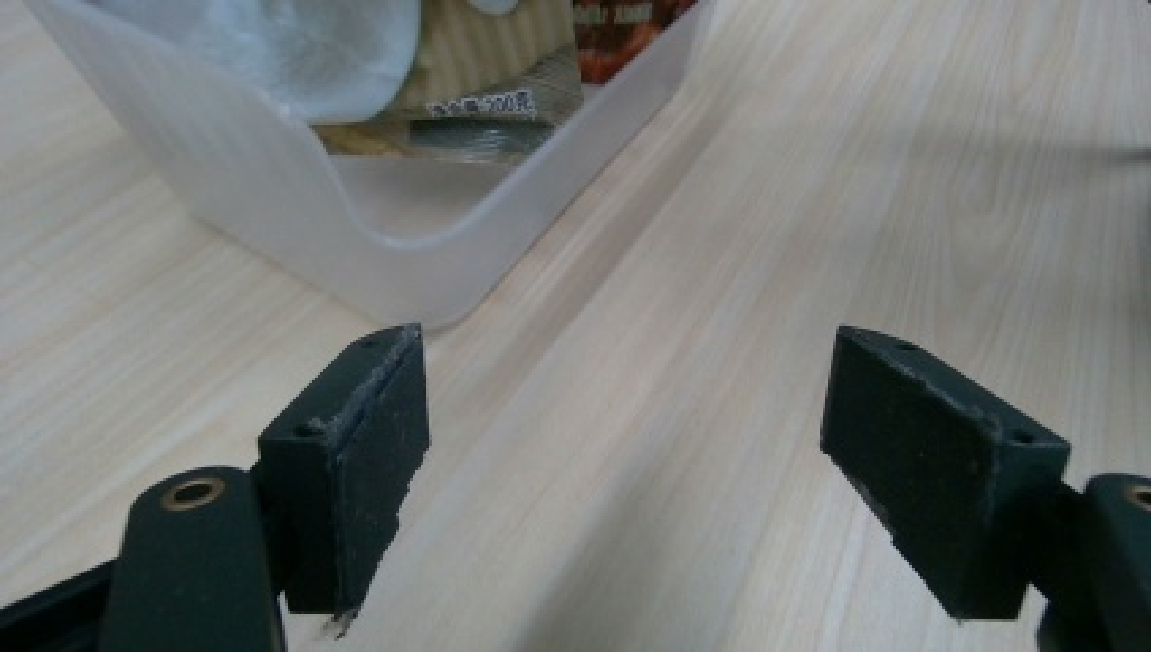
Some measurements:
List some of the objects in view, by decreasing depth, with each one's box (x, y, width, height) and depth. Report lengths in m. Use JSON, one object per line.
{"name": "beige snack bag", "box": [315, 0, 266, 163], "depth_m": 0.195}
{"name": "translucent plastic bin", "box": [30, 0, 681, 326], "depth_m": 0.148}

